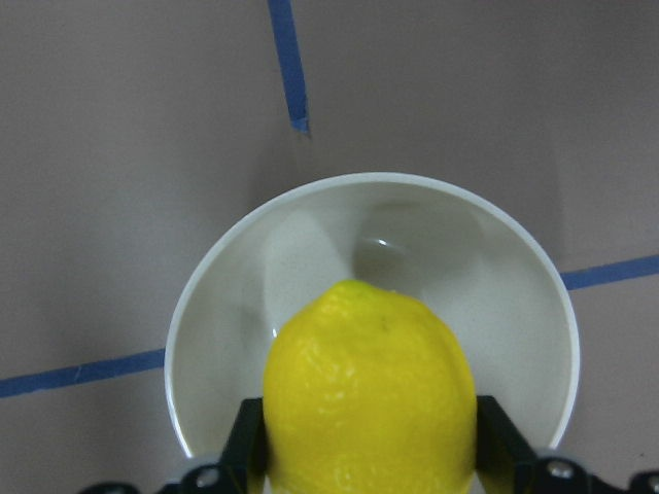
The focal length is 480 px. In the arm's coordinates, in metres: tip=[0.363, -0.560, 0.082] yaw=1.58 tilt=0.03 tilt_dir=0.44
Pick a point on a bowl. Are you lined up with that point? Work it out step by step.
Bowl: at (415, 236)
Spot straight below the gripper: (366, 419)
Gap right in the picture ~ 0.031 m
Gap up in the picture ~ 0.051 m
Picture right, in the arm's axes = (cos(yaw), sin(yaw)) = (cos(1.58), sin(1.58)) = (-0.009, 1.000)
Picture up, in the arm's axes = (-sin(yaw), cos(yaw)) = (-1.000, -0.009)
Move = gap right * picture right + gap up * picture up = 0.031 * (-0.009, 1.000) + 0.051 * (-1.000, -0.009) = (-0.051, 0.031) m
New position = tip + move = (0.363, -0.560) + (-0.051, 0.031) = (0.312, -0.529) m
Distance to move = sqrt((-0.051)**2 + 0.031**2) = 0.060 m
Lined up (within 0.02 m)? 0.060 >= 0.02, so no
